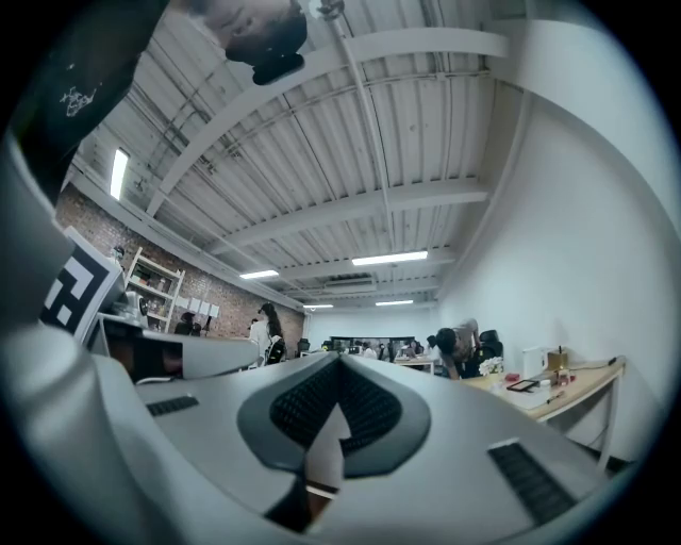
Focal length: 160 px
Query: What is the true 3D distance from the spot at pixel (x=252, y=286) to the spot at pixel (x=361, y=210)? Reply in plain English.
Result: A straight line from the spot at pixel (x=252, y=286) to the spot at pixel (x=361, y=210) would be 3.9 meters long.
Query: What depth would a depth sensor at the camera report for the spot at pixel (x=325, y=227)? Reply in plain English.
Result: The camera sees the spot at pixel (x=325, y=227) at a depth of 2.7 meters.
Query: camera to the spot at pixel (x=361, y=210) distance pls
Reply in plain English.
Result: The spot at pixel (x=361, y=210) sits 1.9 meters from the camera.
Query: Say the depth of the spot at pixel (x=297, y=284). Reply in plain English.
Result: Looking through the camera, the spot at pixel (x=297, y=284) is about 4.9 meters away.
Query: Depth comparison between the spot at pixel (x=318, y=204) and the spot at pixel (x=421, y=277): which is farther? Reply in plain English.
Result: Between the spot at pixel (x=421, y=277) and the spot at pixel (x=318, y=204), the one that lies farther from the camera is the spot at pixel (x=421, y=277).
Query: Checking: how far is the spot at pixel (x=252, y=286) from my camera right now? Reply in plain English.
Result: The image puts the spot at pixel (x=252, y=286) at a depth of 4.4 meters.
